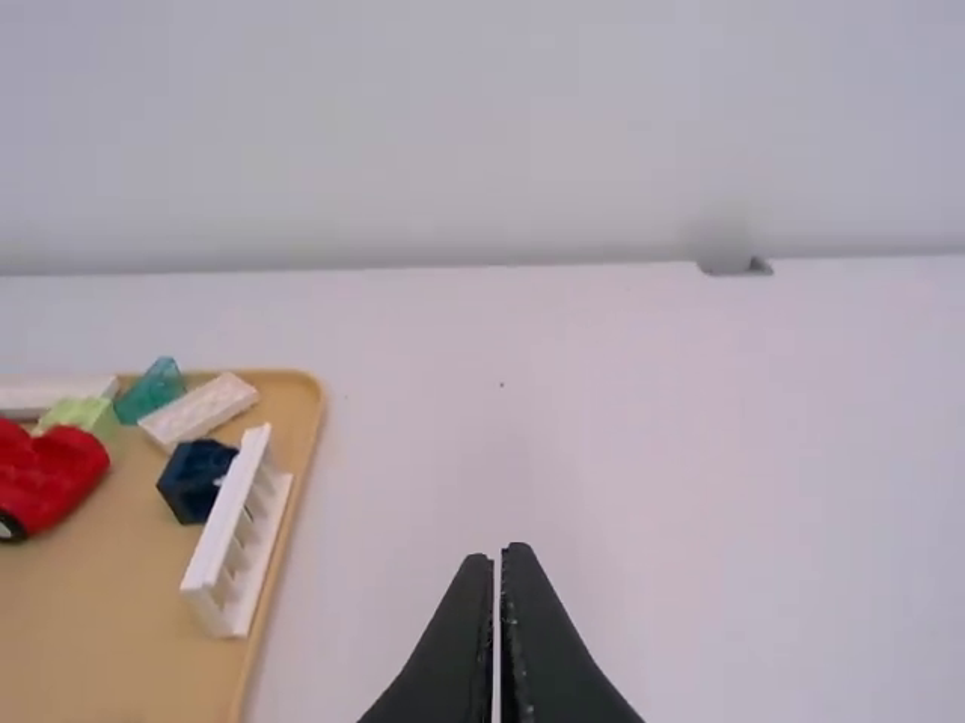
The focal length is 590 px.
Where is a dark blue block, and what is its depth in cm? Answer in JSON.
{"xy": [198, 479], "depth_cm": 29.1}
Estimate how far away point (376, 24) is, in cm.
45.6
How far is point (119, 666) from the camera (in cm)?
24.9
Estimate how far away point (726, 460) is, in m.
0.350
